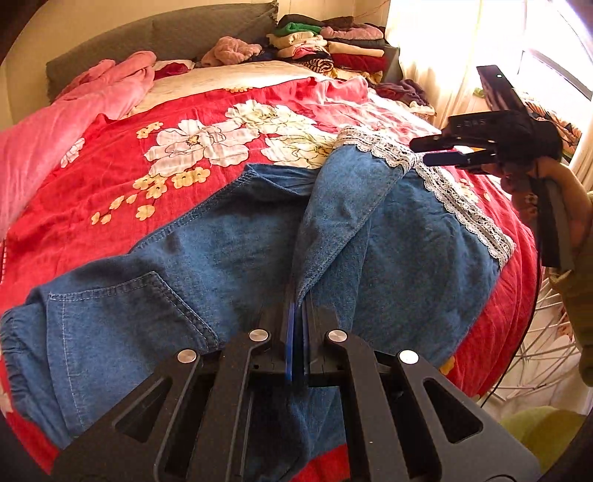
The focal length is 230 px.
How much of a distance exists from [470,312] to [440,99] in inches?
70.07

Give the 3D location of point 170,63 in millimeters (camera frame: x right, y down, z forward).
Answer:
(-895, -1238, 1084)

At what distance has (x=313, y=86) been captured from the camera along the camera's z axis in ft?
1.477

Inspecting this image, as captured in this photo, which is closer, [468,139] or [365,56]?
[468,139]

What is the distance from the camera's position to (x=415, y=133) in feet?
1.181

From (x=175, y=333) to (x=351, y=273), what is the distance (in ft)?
0.380

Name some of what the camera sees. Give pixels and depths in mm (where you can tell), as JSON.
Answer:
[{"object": "pink blanket", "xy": [74, 108]}, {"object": "crumpled dusty-pink garment", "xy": [233, 50], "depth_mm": 1155}, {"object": "grey headboard", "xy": [159, 33]}, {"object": "bed", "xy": [122, 156], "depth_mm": 241}, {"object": "pants", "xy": [237, 252], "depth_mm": 157}, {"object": "red bedspread", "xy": [208, 111], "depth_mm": 340}]

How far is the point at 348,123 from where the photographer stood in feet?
1.296

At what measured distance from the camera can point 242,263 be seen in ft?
0.500

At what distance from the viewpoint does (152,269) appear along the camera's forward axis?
4.56 inches

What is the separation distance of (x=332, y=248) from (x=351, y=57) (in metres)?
1.862

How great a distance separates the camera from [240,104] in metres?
0.373

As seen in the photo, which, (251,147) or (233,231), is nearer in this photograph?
(233,231)

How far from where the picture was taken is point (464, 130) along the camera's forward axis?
0.148 meters

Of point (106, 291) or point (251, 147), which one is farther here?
point (251, 147)

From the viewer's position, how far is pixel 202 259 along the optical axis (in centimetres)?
14.1

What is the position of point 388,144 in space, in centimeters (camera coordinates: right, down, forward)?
(11.2, -11.2, 24.5)

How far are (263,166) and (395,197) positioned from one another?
0.135 m
